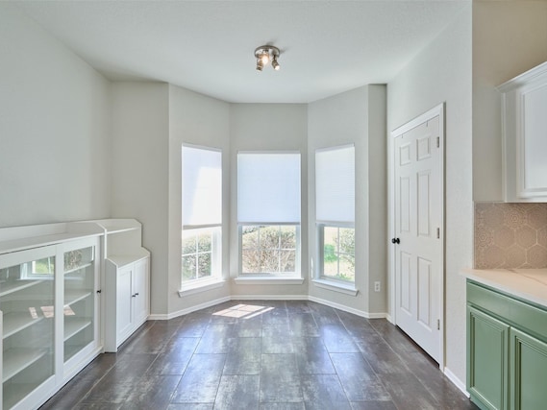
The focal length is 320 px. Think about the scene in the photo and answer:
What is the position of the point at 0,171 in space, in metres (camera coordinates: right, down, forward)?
(-1.89, -0.23, 2.21)

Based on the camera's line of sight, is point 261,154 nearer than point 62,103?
No

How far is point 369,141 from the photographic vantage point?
13.0 ft

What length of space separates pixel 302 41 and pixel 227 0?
82 centimetres

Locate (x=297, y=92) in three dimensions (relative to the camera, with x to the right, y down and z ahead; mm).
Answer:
(314, -1470, 4207)

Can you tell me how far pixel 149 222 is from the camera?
385 cm

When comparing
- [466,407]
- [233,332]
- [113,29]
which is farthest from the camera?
[233,332]

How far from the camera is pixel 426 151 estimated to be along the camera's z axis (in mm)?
2964

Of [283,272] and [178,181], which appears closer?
[178,181]

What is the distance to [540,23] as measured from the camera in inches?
91.3

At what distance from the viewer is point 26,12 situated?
7.97 ft

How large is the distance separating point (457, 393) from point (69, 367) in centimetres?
294

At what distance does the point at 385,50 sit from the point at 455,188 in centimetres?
151

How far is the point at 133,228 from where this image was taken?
12.1 ft

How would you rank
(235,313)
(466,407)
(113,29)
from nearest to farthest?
(466,407)
(113,29)
(235,313)

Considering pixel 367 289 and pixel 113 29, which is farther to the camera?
pixel 367 289

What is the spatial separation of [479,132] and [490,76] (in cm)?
41

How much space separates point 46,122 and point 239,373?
104 inches

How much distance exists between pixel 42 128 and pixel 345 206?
3317 millimetres

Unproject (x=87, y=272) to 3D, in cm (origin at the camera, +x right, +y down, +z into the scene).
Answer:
(-164, 59, 282)

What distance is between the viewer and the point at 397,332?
348cm

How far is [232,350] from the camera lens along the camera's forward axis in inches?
118

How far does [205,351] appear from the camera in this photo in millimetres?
2993
